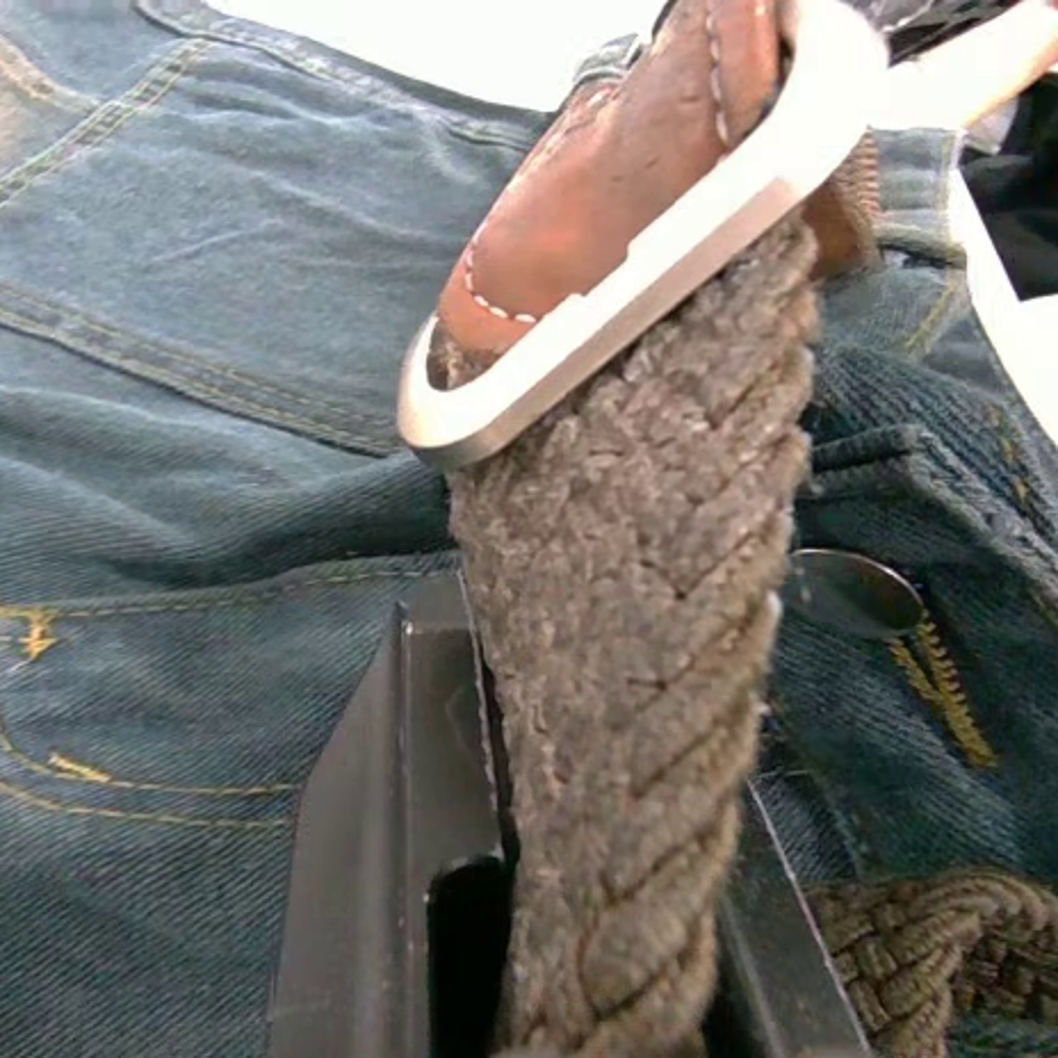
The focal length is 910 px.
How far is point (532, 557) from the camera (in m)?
0.063
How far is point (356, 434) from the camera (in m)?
0.197
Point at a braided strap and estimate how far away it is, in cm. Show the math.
Position in the image: (625, 536)
Edges: (529, 1046), (654, 327)
Apparent size = √((654 - 529)² + (1046 - 327)²) = 730 px
True size ≈ 4.7 cm
Distance = focal length × true size / apparent size = 910 × 4.7 / 730 = 5.9 cm
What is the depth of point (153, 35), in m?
0.283
